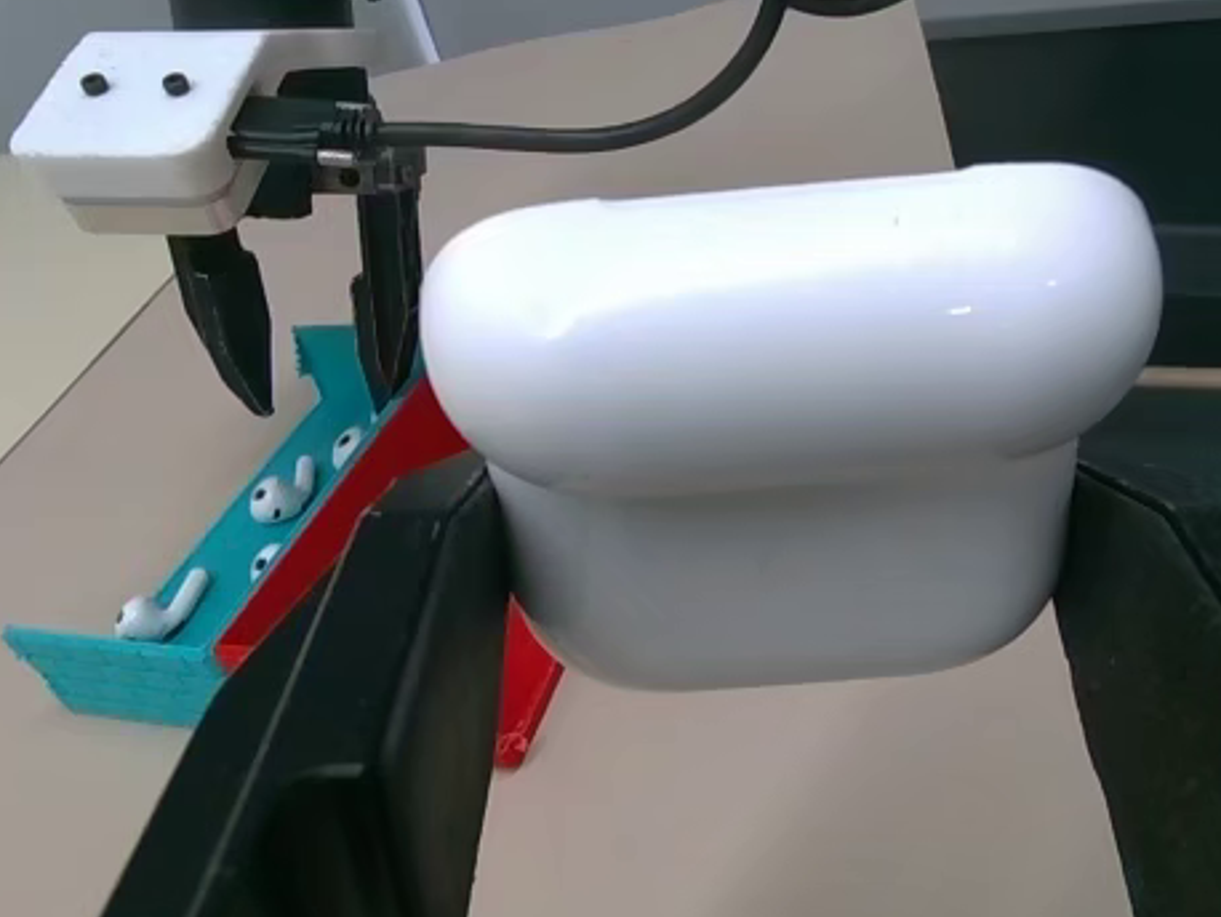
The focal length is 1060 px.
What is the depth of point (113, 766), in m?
0.258
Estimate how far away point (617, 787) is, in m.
0.220
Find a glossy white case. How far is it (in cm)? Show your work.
Location: (777, 422)
Edges: (489, 459), (1111, 406)
Size in the image = sqrt((1111 - 489)**2 + (459 - 406)**2) = 624 px
Actual size ~ 4.4 cm
Depth = focal length * actual size / size in the image = 1060 * 4.4 / 624 = 7.5 cm
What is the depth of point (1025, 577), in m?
0.089
